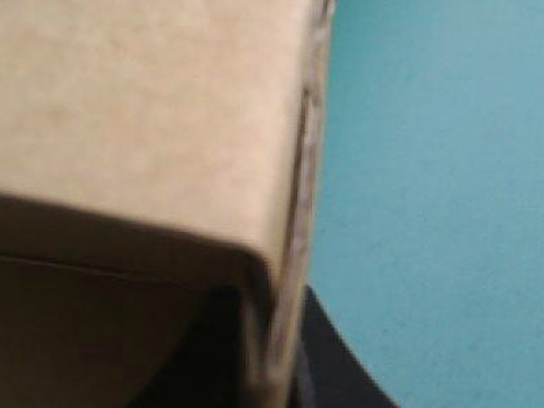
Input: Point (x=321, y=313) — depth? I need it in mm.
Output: It's roughly 108 millimetres from the lens.
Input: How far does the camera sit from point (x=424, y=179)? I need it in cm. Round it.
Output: It's about 30 centimetres away.
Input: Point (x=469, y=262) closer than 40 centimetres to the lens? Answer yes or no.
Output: yes
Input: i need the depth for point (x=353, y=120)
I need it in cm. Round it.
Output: 31 centimetres from the camera.
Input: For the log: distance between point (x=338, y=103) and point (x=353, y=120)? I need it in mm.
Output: Best guess: 12 millimetres.
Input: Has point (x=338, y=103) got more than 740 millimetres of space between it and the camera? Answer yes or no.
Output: no
